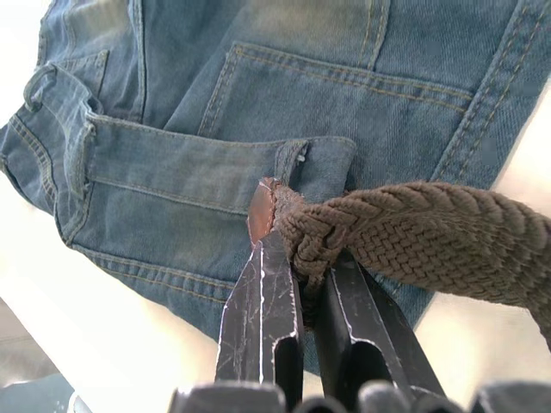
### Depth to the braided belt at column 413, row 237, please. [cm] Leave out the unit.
9.1

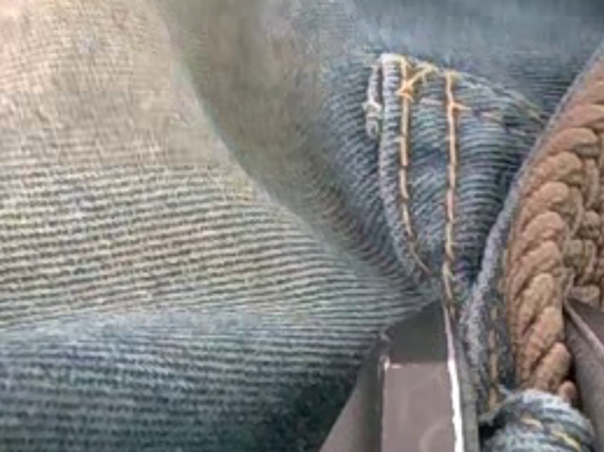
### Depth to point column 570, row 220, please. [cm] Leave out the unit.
9.1

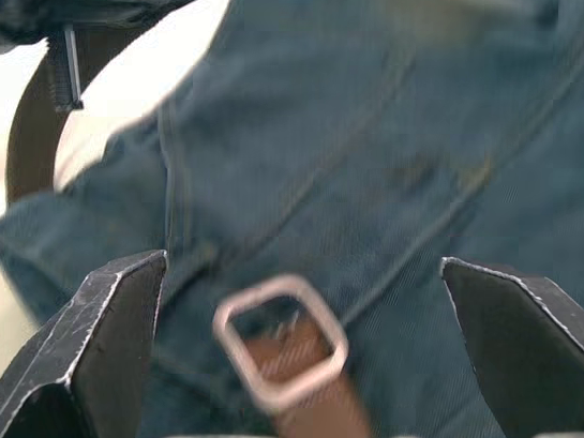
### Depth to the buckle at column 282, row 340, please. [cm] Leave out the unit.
16.7

